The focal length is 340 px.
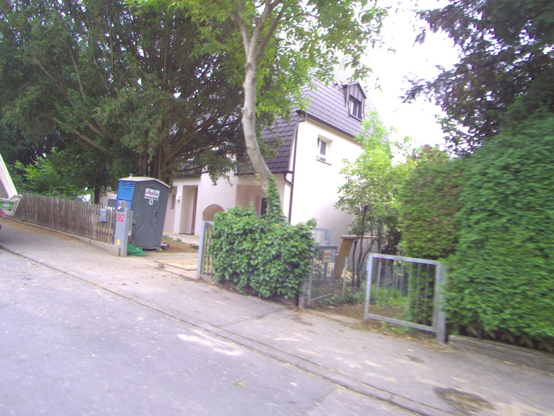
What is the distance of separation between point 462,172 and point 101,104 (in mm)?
9487

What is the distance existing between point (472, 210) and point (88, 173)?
38.7 feet

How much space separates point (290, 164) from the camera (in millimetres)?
14791

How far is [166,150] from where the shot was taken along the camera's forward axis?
11.0 metres

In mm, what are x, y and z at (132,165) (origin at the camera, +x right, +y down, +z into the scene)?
(-4670, -1311, 11301)

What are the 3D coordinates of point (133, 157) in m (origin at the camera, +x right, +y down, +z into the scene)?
(-4.84, -1.63, 11.83)

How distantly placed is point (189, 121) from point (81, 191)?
7.01m

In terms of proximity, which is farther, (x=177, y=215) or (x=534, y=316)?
(x=177, y=215)

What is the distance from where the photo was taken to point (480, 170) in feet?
14.5

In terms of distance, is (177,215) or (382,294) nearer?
(382,294)

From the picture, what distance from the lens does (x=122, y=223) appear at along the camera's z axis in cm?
897

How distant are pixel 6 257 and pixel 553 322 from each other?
30.8ft

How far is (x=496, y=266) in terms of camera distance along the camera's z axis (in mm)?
4206

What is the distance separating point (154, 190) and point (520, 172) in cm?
948

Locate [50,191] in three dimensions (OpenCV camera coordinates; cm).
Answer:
(-854, -59, 1328)

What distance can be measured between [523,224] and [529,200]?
0.29 metres

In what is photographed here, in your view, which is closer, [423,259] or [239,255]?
[423,259]

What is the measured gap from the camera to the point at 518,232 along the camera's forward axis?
4066 mm

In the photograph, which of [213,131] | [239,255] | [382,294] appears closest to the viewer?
[239,255]

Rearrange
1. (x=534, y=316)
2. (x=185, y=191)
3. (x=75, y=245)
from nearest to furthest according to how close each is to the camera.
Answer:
1. (x=534, y=316)
2. (x=75, y=245)
3. (x=185, y=191)

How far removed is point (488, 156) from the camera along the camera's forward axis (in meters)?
4.65

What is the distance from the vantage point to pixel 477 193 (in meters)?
4.45

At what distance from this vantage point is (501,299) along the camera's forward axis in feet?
13.5
